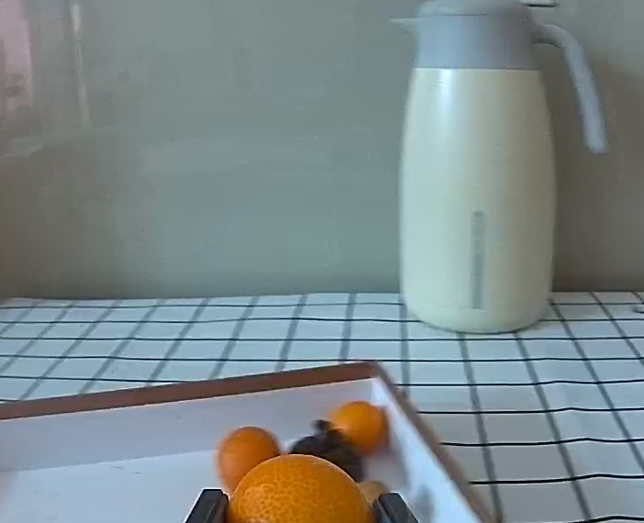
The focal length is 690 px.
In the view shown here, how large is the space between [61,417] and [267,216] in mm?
355

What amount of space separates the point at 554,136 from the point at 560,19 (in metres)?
0.117

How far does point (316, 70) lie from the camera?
0.651 metres

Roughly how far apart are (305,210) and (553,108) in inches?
10.48

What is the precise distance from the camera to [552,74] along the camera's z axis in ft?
2.037

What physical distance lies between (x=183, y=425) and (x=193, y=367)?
138 mm

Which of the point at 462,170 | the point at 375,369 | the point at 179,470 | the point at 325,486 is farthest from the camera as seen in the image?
the point at 462,170

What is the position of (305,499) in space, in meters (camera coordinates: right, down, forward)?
(-0.003, 0.047, 0.130)

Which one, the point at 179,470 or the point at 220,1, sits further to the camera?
the point at 220,1

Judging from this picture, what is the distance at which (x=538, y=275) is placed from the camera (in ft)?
1.862

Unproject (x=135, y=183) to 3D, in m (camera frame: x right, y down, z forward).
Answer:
(-0.193, -0.083, 0.696)

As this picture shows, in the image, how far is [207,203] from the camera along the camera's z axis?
0.695m

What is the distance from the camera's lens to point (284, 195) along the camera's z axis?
0.686 meters

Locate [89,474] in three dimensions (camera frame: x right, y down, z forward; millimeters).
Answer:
(-139, 124, 377)

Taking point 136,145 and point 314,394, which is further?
point 136,145

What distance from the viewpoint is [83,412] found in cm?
38.2

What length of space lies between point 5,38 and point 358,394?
0.553 metres

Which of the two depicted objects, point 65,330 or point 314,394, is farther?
point 65,330

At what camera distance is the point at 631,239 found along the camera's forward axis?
65.9 cm

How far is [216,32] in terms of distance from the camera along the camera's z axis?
65.0 centimetres

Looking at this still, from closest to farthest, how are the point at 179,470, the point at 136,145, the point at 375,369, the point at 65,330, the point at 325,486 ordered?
the point at 325,486 < the point at 179,470 < the point at 375,369 < the point at 65,330 < the point at 136,145

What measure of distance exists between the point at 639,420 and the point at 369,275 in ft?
1.108

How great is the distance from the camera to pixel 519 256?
0.548 metres
